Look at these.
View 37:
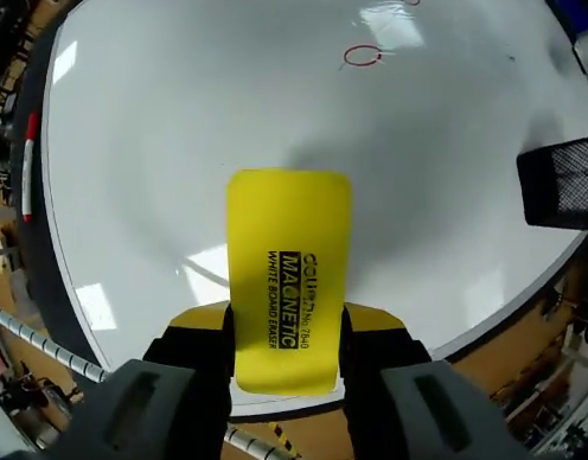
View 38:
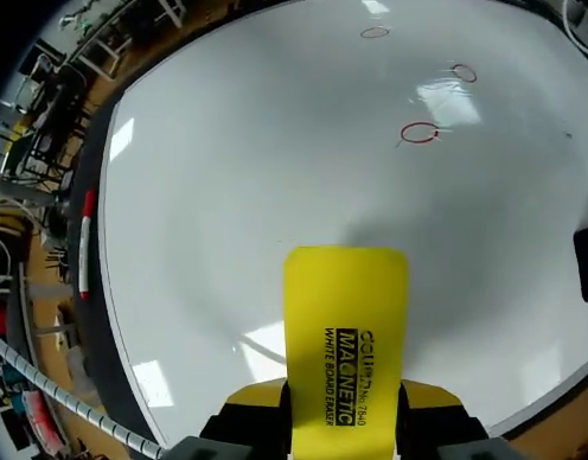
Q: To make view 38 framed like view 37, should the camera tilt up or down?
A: down
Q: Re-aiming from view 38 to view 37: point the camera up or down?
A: down
